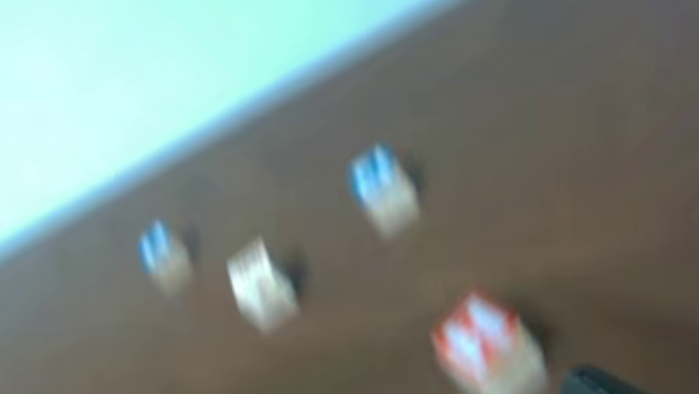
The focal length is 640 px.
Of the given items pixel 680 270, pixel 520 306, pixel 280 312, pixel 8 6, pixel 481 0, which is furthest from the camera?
pixel 8 6

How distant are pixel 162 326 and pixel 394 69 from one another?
288 mm

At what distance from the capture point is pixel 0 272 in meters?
0.757

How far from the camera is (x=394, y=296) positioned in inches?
14.81

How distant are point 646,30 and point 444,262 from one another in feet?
0.638

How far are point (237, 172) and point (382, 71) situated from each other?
0.159 meters

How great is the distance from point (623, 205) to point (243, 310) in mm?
240

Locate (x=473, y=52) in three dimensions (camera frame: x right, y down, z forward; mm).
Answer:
(93, -112, 514)

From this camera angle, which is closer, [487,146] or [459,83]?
[487,146]

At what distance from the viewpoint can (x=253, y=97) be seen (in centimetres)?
69.6

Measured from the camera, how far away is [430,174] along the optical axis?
0.438 m

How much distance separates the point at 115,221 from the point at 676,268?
535 millimetres

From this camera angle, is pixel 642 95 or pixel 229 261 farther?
pixel 229 261

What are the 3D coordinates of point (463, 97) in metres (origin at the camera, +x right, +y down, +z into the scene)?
(0.079, -0.072, 0.478)

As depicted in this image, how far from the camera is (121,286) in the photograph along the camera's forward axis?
0.558m

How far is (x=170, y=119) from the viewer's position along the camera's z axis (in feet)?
2.373

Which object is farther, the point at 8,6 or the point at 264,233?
the point at 8,6

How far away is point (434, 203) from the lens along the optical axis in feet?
1.362

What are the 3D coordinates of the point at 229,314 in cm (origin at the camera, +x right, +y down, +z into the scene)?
(-8.6, 8.3, 44.7)

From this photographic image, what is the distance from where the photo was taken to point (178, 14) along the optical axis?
64.8 cm

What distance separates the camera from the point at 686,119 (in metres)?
0.359

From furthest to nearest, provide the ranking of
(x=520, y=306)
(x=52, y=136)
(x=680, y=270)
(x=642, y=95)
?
(x=52, y=136)
(x=642, y=95)
(x=520, y=306)
(x=680, y=270)

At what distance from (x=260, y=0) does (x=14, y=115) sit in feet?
1.138
